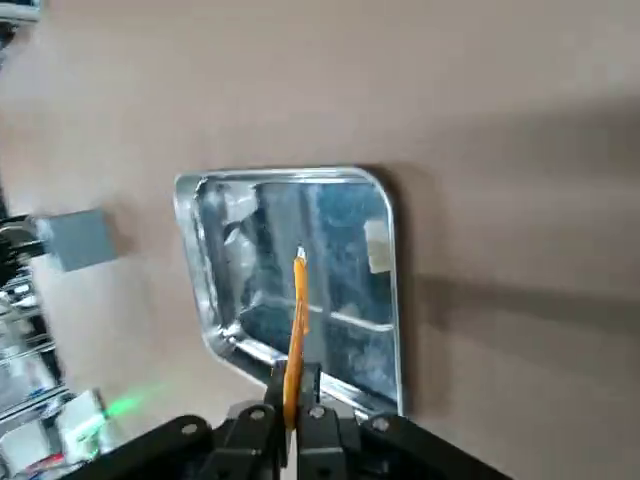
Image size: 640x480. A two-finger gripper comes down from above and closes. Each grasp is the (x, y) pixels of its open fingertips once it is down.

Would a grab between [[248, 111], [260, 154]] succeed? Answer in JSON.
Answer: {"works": false, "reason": "misses"}

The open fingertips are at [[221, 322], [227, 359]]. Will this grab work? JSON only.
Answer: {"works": false, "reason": "slips"}

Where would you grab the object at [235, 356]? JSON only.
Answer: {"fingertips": [[233, 151], [244, 190]]}

